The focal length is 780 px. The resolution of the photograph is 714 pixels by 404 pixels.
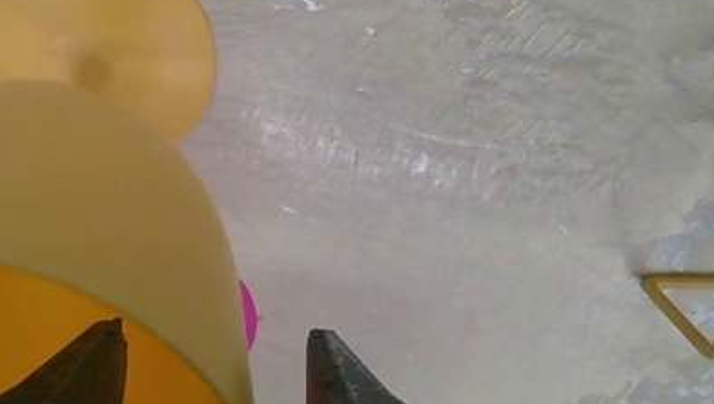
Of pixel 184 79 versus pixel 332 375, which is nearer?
pixel 332 375

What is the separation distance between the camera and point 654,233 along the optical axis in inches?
12.29

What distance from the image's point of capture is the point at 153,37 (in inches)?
9.25

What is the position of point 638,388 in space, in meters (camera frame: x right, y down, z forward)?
(0.121, 0.082, 0.357)

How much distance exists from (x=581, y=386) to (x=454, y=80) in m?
0.162

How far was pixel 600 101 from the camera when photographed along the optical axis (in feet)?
0.910

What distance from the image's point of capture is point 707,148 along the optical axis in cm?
29.6

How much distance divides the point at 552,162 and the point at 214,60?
0.411 ft

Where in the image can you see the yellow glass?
(20, 208)

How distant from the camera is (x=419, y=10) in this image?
0.249 m

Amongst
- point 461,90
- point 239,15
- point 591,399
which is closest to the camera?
point 239,15

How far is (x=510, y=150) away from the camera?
0.282 m

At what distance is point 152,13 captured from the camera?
0.231 m

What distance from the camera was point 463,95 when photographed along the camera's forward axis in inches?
10.50

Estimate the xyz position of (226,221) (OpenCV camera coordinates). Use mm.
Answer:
(-47, 7, 275)

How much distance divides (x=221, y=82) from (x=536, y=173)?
0.117 meters

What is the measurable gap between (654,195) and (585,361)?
0.081 meters

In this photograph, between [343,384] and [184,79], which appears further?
[184,79]
